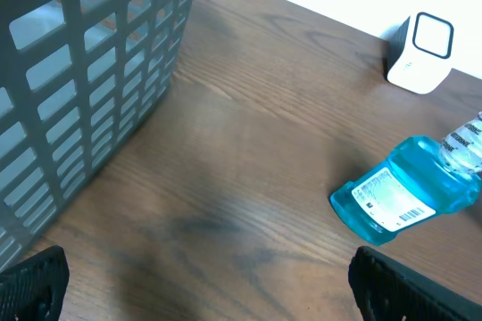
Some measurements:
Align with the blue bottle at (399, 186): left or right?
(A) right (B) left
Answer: A
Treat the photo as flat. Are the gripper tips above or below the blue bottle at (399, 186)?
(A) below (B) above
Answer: A
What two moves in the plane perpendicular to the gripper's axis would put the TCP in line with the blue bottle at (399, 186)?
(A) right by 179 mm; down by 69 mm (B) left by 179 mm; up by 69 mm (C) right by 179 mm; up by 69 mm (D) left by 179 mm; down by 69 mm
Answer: A
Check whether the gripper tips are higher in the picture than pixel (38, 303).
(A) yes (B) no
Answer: A
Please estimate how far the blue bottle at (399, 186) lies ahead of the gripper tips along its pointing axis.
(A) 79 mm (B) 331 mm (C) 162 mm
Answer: C
